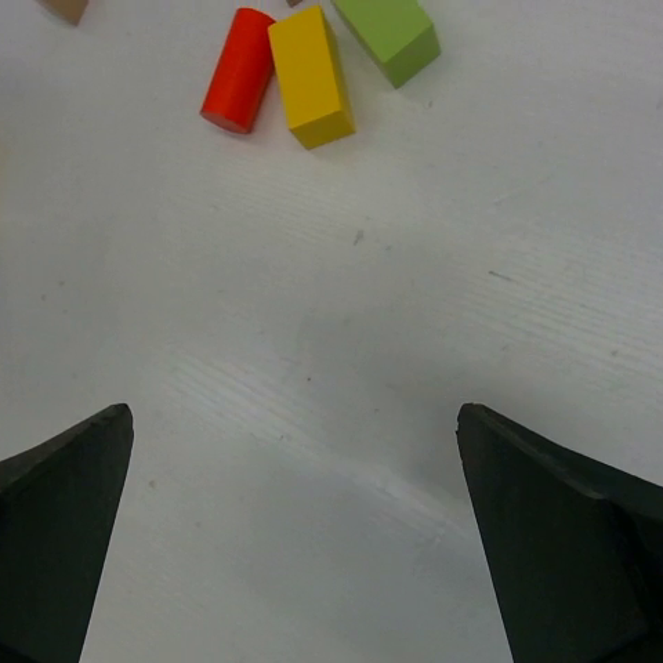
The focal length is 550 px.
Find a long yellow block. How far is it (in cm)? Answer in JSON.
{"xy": [301, 40], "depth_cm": 22.8}
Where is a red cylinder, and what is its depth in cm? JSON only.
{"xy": [243, 69], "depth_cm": 24.1}
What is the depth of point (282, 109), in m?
0.255
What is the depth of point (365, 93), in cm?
24.2
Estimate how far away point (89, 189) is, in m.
0.292
